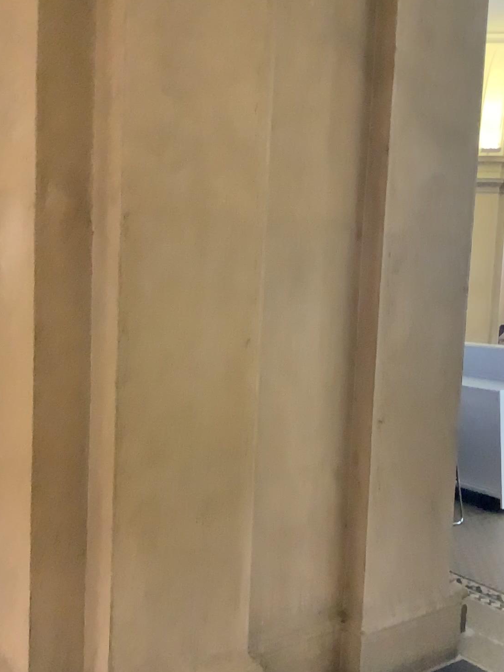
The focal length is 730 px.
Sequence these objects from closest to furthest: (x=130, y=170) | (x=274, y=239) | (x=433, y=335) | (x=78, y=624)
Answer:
(x=130, y=170) < (x=78, y=624) < (x=274, y=239) < (x=433, y=335)

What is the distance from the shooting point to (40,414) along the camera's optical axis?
7.13 feet

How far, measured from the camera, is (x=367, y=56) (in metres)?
2.77

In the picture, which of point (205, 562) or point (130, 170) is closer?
point (130, 170)

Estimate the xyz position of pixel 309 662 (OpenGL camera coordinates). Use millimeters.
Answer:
(218, -1243, -2766)

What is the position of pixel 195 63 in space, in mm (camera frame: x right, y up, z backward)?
(-169, 813, -2206)

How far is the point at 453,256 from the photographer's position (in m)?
3.01

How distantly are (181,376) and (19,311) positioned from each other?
20.6 inches

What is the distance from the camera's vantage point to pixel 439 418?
3.03 meters

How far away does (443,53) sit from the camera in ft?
9.39

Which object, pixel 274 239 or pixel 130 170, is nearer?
pixel 130 170

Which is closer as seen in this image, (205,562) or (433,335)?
(205,562)

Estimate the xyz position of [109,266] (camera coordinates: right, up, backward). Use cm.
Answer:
(-42, 21, -217)

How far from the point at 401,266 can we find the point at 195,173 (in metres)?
0.98

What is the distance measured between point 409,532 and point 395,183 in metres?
1.38

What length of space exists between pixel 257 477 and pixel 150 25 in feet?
4.96

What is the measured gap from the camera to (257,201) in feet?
7.77

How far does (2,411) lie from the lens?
7.89 ft

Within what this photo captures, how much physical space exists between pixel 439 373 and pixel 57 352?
1582 mm

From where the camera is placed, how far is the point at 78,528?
2270 mm

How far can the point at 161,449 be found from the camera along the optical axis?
2.23 meters

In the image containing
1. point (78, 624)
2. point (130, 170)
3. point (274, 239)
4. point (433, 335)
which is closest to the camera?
point (130, 170)

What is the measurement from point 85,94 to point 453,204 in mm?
1529
